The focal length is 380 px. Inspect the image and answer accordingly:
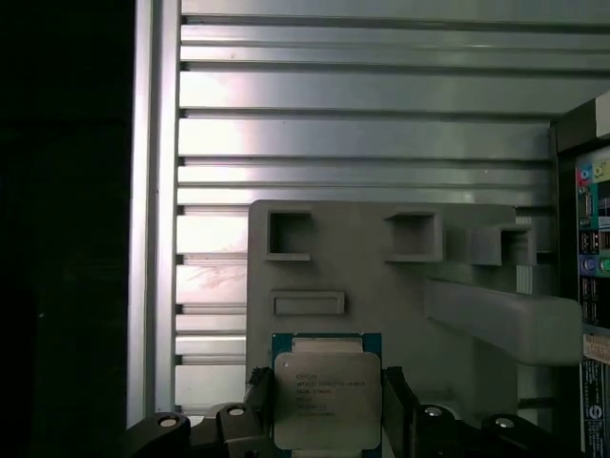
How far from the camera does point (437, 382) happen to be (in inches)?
11.77

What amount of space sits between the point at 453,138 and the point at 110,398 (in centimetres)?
117.6

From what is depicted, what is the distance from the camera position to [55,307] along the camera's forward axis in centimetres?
109.9

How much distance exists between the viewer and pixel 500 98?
31.7cm

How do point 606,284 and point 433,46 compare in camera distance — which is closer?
point 606,284

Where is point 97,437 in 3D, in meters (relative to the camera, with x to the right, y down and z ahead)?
(-0.598, 0.590, 1.083)

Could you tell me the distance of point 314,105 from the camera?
12.27 inches

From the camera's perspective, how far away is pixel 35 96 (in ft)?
3.65

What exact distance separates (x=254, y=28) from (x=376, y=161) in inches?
5.95

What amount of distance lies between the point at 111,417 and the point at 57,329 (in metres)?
0.30

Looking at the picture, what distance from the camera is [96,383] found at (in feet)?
3.58

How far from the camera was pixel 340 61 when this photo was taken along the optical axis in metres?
0.31

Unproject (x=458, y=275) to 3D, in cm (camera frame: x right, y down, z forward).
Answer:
(12.5, 3.3, 30.3)

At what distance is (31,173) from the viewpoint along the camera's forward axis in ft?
3.64

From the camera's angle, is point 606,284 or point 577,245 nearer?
point 606,284

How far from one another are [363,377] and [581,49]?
0.35 metres

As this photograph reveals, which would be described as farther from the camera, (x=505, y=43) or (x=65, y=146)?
(x=65, y=146)

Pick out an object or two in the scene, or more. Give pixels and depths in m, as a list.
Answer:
- holder plate (381, 287): 0.300 m
- cpu (327, 399): 0.149 m
